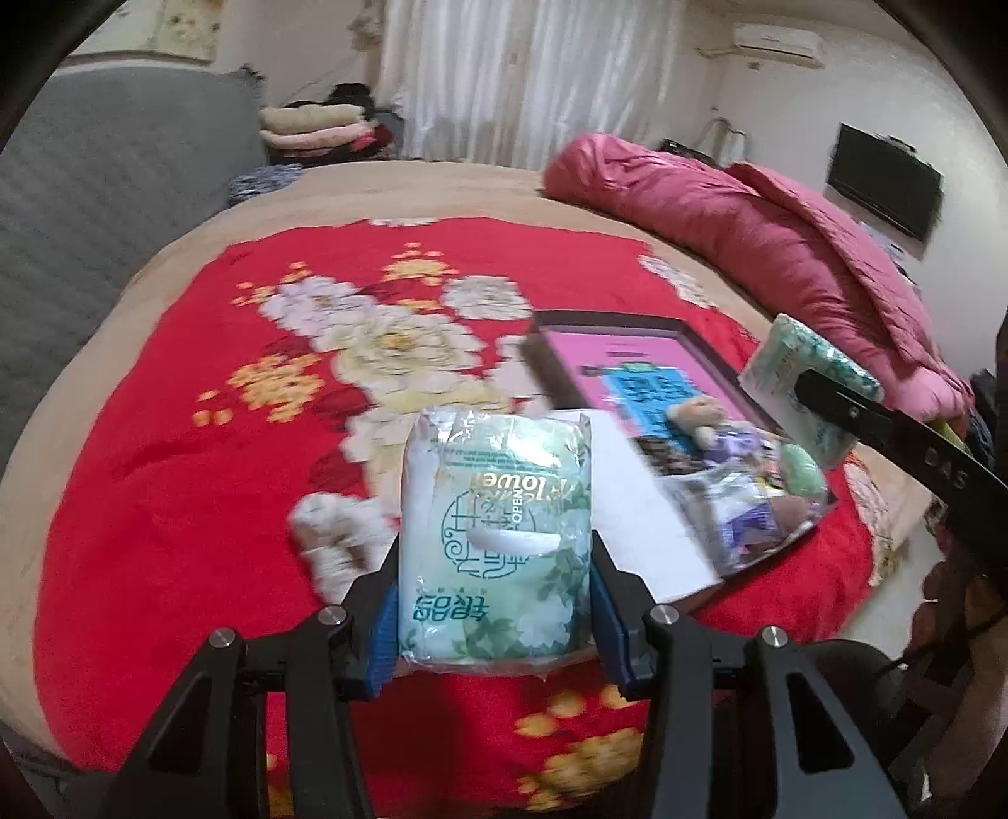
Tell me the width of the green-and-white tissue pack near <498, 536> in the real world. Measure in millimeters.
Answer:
51 mm
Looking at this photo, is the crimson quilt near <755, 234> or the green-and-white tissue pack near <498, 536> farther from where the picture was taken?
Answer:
The crimson quilt
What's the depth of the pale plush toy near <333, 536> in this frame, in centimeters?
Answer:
19 cm
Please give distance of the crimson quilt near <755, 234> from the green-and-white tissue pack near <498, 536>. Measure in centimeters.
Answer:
94 cm
